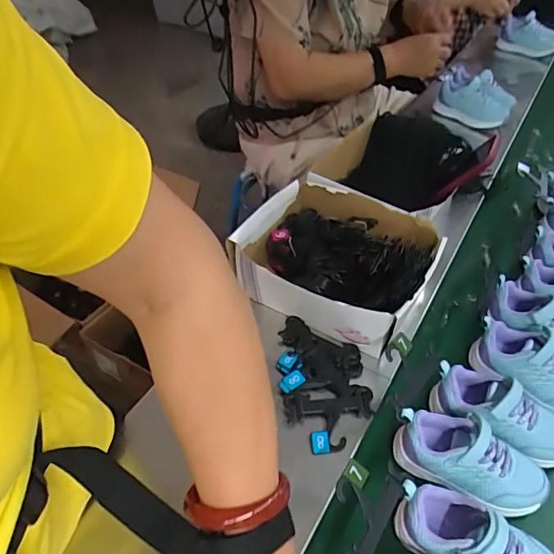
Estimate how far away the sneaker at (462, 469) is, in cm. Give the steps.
Edge pixels: (397, 428), (549, 495)
Physical size across the view ~ 17.8 cm
Size in pixels = sqrt((549 - 397)**2 + (495 - 428)**2) = 166 px
Focal length ~ 470 px
Distance = focal length * physical size / size in pixels = 470 * 17.8 / 166 = 50.4 cm
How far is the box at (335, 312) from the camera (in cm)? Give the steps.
Edge pixels: (241, 224), (421, 306)
Physical size across the view ~ 26.9 cm
Size in pixels = sqrt((421 - 241)**2 + (306 - 224)**2) = 198 px
Distance = focal length * physical size / size in pixels = 470 * 26.9 / 198 = 63.9 cm
